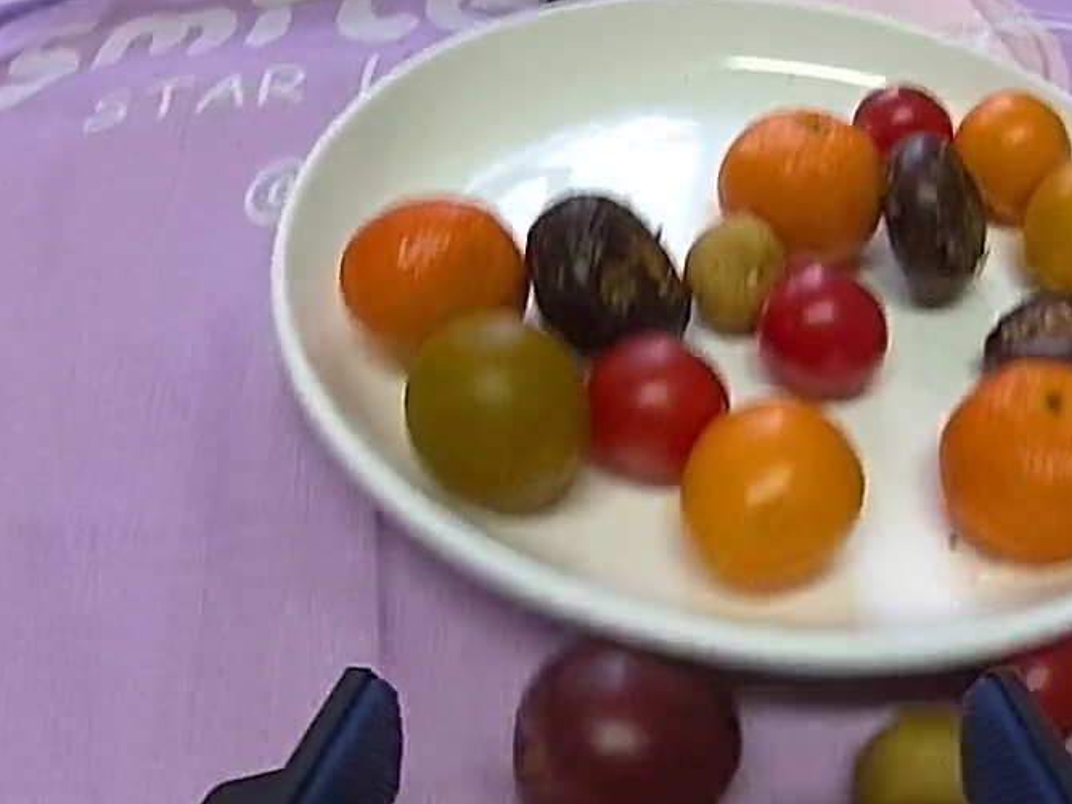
Approaching the dark red plum to sweep it apart from the small yellow-green fruit located at (907, 775): come at it from the left or right, in camera terms?
Answer: right
Which has less clearance from the photo's bottom edge, the dark red plum or the green-brown tomato located at (495, 410)?
Answer: the dark red plum
Would a person facing the camera see the small yellow-green fruit located at (907, 775) to the right of the green-brown tomato located at (495, 410)?
Answer: no
